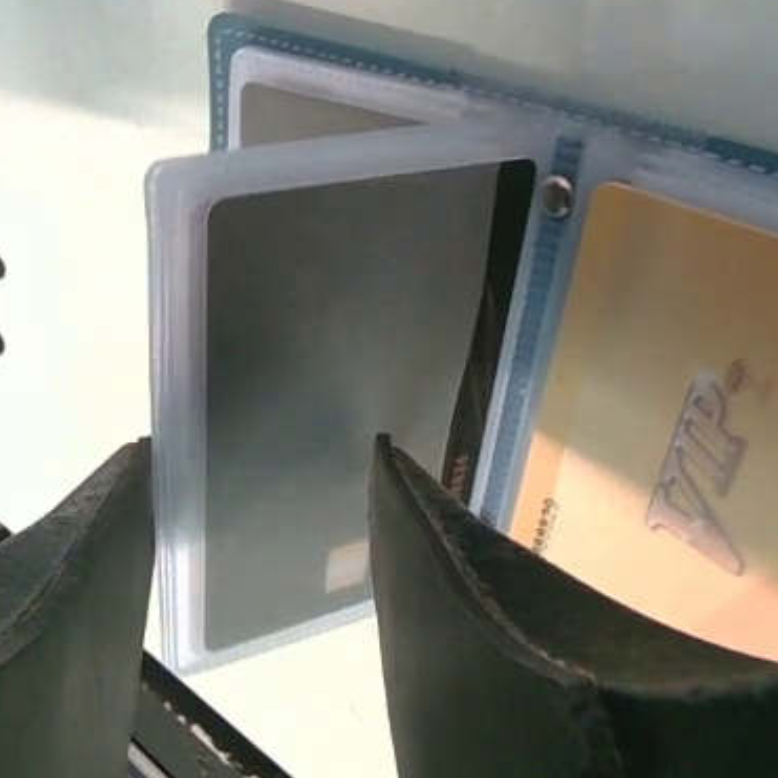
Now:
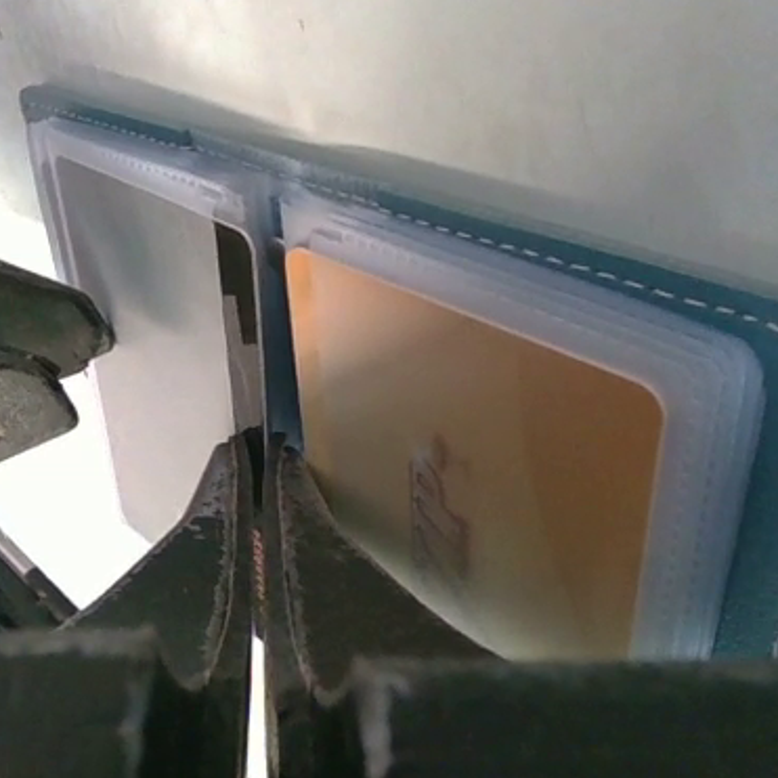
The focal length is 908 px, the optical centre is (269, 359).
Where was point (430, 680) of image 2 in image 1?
on the gripper
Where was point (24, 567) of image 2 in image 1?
out of view
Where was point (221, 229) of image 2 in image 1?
[519, 167]
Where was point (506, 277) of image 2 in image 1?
out of view
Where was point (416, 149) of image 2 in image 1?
out of view
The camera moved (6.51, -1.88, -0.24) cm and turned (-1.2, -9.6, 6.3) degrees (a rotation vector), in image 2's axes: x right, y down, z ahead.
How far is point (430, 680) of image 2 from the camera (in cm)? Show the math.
Match in image 1: it moves with the camera, so can't triangulate
Depth ≈ 3.2 cm
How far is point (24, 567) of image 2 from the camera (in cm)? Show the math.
Match in image 1: out of view, so can't triangulate
Depth ≈ 43.6 cm
